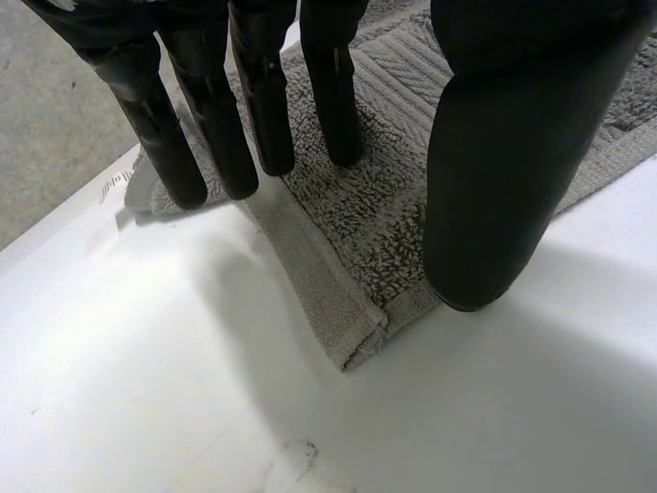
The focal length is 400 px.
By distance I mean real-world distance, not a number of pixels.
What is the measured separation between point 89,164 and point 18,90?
10.8 centimetres

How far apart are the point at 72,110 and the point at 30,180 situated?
0.340 feet

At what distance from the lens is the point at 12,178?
1.631 feet

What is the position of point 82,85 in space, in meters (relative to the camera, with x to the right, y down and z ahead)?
(-0.315, -0.209, 0.509)

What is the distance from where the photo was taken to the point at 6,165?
49.1cm

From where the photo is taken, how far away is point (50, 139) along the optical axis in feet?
1.662

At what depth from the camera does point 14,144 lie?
0.489 metres

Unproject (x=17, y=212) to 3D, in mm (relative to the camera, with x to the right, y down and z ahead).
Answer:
(-397, -48, 509)

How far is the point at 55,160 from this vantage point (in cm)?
51.6

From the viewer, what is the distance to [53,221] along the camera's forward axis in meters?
0.470

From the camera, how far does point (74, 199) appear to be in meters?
0.502

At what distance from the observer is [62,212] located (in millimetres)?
489

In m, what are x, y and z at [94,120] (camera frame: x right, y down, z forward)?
(-0.309, -0.171, 0.527)

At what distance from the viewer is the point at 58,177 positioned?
0.523 m
